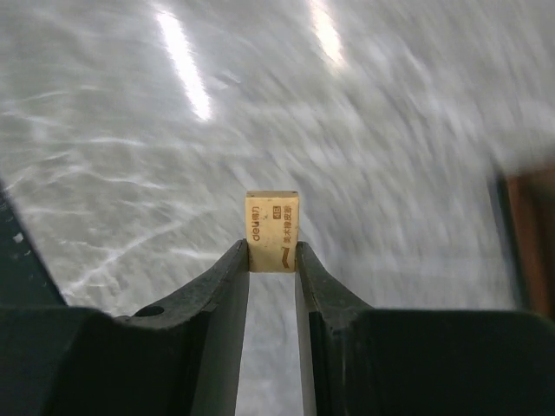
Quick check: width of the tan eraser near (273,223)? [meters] 0.02
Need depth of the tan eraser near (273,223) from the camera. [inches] 5
